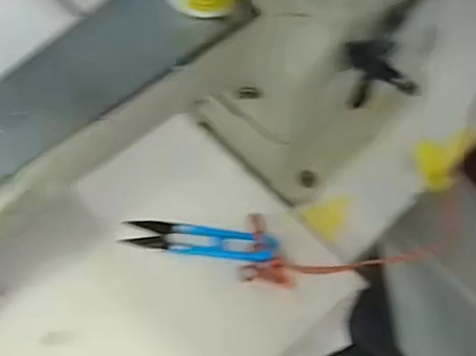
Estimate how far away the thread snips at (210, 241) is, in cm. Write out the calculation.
Opposite edges: (126, 224), (279, 243)
Real span ≈ 10.2 cm
Apparent span = √((279 - 126)² + (243 - 224)²) = 154 px
Focal length ≈ 600 px
Distance from the camera = focal length · real span / apparent span = 600 · 10.2 / 154 = 39.7 cm
